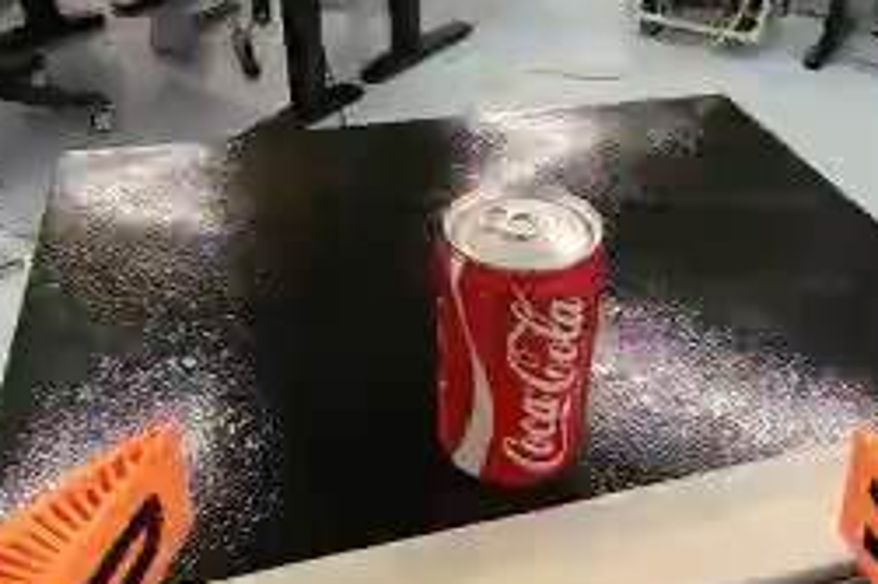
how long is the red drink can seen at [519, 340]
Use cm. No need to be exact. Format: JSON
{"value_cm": 11}
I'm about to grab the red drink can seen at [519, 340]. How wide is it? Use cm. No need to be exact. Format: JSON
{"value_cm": 6}
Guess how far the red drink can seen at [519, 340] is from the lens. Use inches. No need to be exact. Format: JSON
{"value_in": 11}
